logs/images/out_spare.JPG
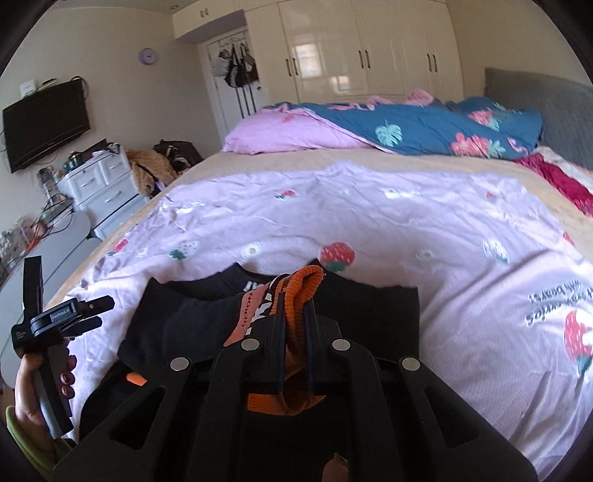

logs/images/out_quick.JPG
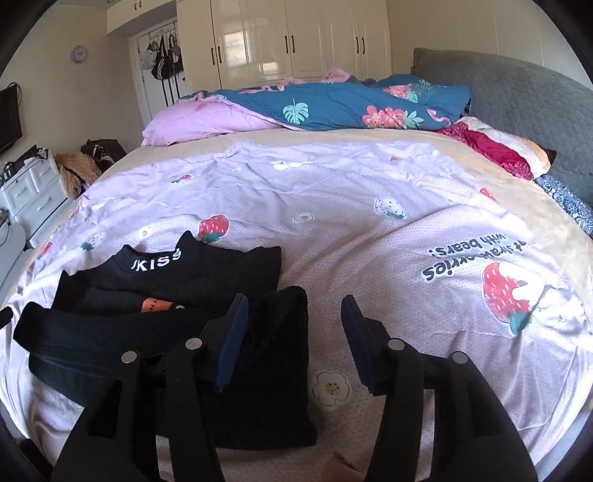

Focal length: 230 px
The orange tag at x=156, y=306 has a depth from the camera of 223 mm.
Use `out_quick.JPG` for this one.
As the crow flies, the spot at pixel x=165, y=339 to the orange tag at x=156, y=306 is 61 mm.
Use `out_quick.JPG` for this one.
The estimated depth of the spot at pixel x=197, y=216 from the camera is 384 mm.
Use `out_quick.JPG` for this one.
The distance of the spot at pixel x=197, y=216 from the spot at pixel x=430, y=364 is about 402 mm.
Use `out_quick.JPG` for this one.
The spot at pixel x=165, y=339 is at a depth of 179 mm.
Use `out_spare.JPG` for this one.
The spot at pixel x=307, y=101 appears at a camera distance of 2196 mm.
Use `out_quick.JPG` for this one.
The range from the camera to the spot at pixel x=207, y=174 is 528 mm.
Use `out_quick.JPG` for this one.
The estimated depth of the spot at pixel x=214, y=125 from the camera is 946 mm.
